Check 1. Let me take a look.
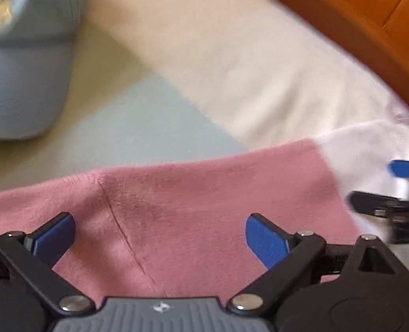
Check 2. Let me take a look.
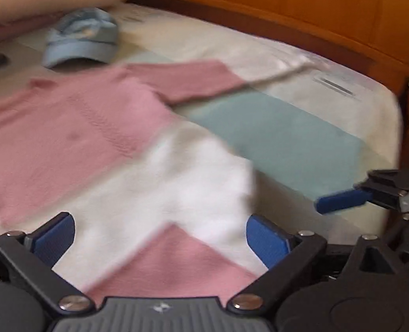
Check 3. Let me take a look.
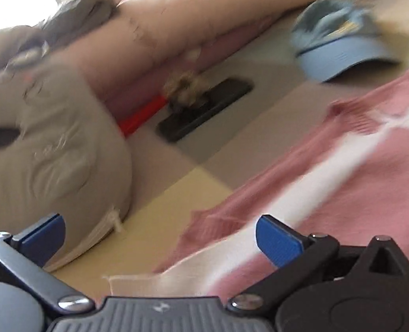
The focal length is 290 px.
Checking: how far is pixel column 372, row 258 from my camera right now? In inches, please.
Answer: Approximately 3.2 inches
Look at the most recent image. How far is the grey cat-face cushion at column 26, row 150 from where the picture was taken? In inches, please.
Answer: Approximately 12.7 inches
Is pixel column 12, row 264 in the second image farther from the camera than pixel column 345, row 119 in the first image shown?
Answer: No
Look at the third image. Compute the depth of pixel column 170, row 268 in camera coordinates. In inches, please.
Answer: Approximately 8.3 inches
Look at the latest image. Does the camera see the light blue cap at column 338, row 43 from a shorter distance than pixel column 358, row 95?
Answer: No
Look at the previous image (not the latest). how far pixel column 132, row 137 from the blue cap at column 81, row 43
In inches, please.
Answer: Approximately 12.1 inches
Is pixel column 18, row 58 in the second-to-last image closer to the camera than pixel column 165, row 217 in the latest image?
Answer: No
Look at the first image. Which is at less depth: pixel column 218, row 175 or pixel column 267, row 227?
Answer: Pixel column 267, row 227
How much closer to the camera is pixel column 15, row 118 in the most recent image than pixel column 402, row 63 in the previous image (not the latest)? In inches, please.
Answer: 8.4 inches
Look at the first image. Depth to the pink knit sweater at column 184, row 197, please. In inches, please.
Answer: Approximately 7.1 inches
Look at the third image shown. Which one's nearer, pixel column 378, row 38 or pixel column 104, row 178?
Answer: Pixel column 104, row 178
